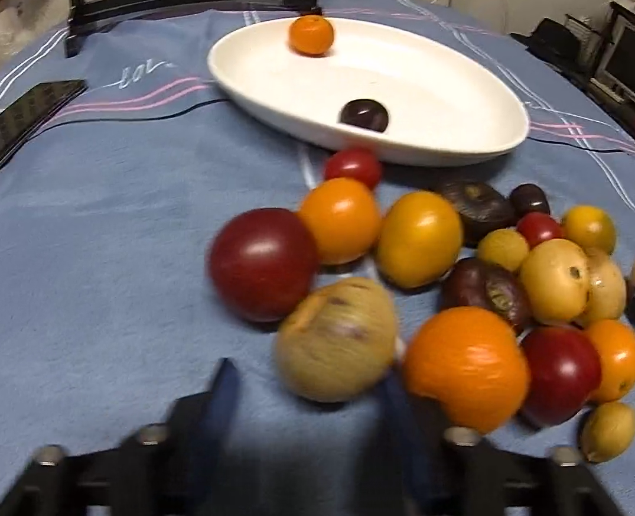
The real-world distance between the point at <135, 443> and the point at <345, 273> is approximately 111 millimeters.
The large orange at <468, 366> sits 95 millimeters from the camera.
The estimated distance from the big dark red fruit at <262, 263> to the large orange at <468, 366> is 71 millimeters.
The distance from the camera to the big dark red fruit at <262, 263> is 116 millimeters.
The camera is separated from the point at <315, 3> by 429 millimeters.
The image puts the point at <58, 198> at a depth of 168 millimeters.
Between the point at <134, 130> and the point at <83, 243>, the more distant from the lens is the point at <134, 130>.
